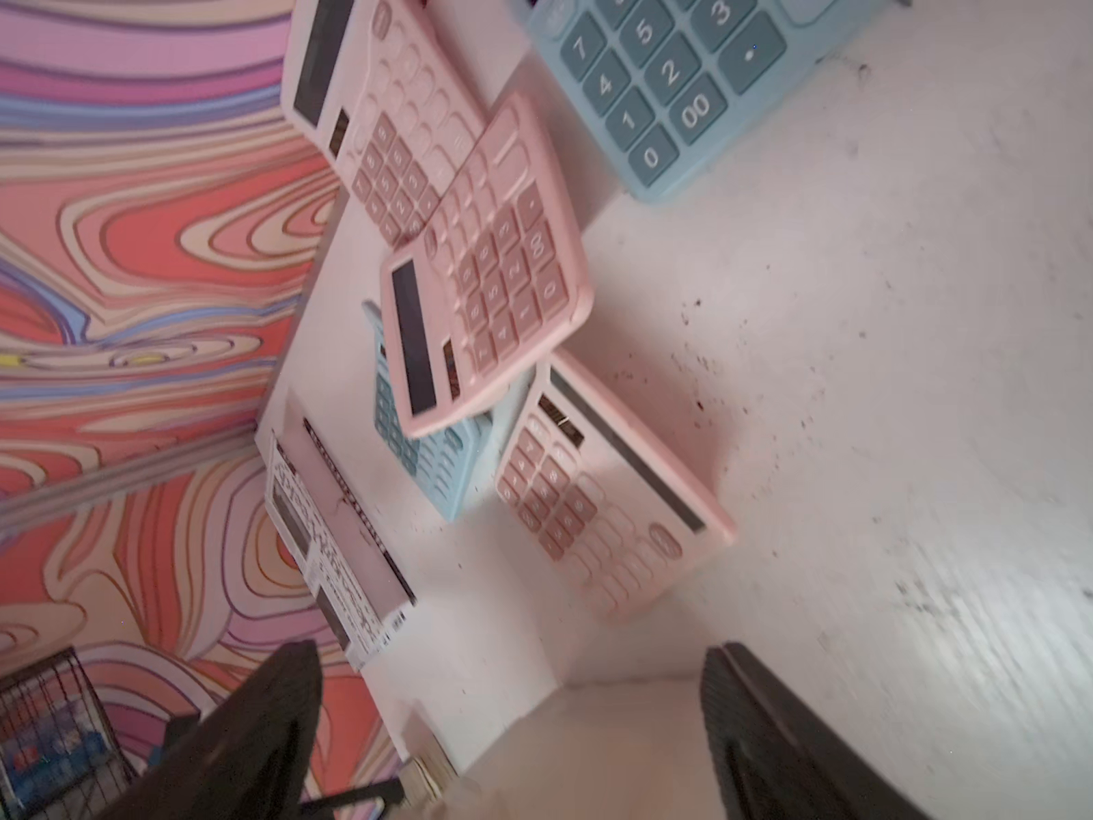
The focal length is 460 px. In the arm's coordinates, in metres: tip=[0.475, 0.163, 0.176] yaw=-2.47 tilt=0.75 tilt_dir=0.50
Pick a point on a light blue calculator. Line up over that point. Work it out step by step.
Light blue calculator: at (671, 72)
Going straight down, the gripper lands at: (765, 438)
Error right in the image ≈ -0.049 m
Error up in the image ≈ 0.133 m
Image right, in the arm's axes = (cos(yaw), sin(yaw)) = (cos(-2.47), sin(-2.47)) = (-0.783, -0.622)
Image up, in the arm's axes = (-sin(yaw), cos(yaw)) = (0.622, -0.783)
Move = error right × image right + error up × image up = -0.049 × (-0.783, -0.622) + 0.133 × (0.622, -0.783) = (0.121, -0.074) m
New position = tip + move = (0.475, 0.163) + (0.121, -0.074) = (0.596, 0.089) m
Distance to move = √(0.121² + (-0.074)²) = 0.142 m
Lined up before the move (within 0.02 m)? 0.142 ≥ 0.02, so no
